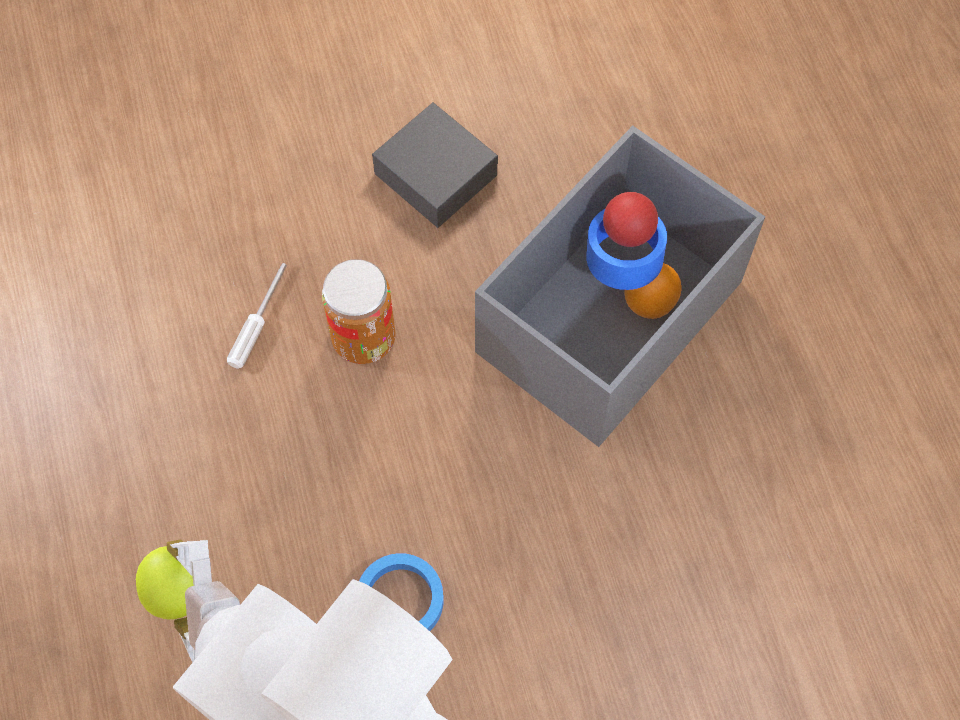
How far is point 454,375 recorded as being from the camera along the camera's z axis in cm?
179.1

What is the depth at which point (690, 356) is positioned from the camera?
1.80 metres

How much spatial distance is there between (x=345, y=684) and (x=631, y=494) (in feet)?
2.26

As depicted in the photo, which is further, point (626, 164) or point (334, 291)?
point (626, 164)

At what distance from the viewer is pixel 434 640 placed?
3.733 feet

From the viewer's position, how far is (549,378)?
169.2 cm

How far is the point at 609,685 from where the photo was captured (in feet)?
5.35

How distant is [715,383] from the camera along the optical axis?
5.861ft

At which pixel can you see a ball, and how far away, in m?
(630,219), 1.693 m

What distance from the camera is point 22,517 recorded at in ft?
5.62

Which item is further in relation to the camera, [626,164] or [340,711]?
[626,164]

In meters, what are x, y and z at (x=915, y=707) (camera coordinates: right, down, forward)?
(0.498, 0.397, 1.621)

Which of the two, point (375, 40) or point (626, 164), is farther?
point (375, 40)

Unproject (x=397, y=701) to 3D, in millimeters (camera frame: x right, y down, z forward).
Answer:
(-65, 271, 1124)

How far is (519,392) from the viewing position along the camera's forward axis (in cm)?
178.1

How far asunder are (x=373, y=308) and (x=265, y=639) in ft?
1.78

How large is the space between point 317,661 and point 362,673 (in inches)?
1.50

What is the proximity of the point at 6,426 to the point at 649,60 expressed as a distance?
3.258 feet
